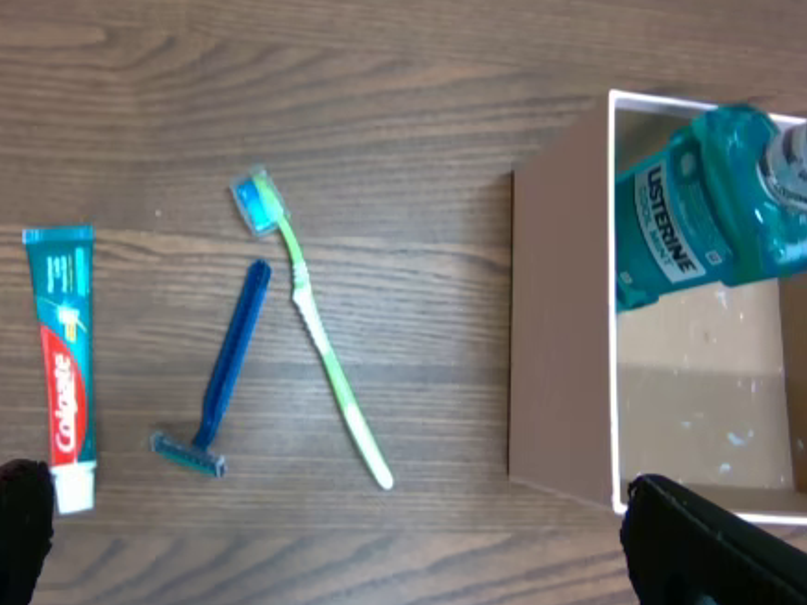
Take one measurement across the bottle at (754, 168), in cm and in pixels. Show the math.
True size ≈ 7.2 cm
Opposite edges: (742, 106), (777, 277)
Size in the image = √((777 − 742)² + (277 − 106)²) = 175 px
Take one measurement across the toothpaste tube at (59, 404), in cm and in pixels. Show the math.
True size ≈ 14.3 cm
Opposite edges: (58, 228), (60, 511)
Size in the image = √((60 − 58)² + (511 − 228)²) = 283 px
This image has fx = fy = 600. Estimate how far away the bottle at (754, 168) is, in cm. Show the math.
Depth = focal length × true size / size in the image = 600 × 7.2 / 175 = 24.7 cm
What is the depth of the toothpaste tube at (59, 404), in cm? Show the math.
Depth = focal length × true size / size in the image = 600 × 14.3 / 283 = 30.3 cm
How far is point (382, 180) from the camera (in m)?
0.36
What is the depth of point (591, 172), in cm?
28.1
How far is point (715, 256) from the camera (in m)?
0.26
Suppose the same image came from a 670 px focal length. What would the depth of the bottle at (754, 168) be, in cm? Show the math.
Depth = focal length × true size / size in the image = 670 × 7.2 / 175 = 27.6 cm
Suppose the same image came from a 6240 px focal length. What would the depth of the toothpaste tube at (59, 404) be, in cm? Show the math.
Depth = focal length × true size / size in the image = 6240 × 14.3 / 283 = 315.3 cm
